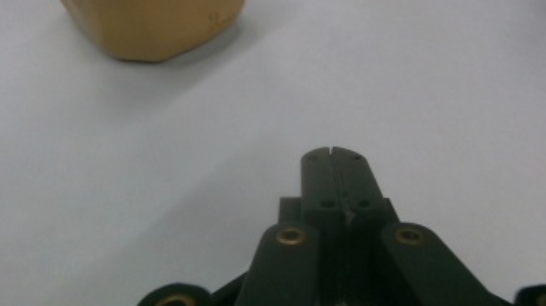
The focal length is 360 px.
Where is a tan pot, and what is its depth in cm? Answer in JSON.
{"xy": [150, 4], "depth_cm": 13.8}
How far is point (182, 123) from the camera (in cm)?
15.1
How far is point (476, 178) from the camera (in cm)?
16.9
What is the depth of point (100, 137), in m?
0.140
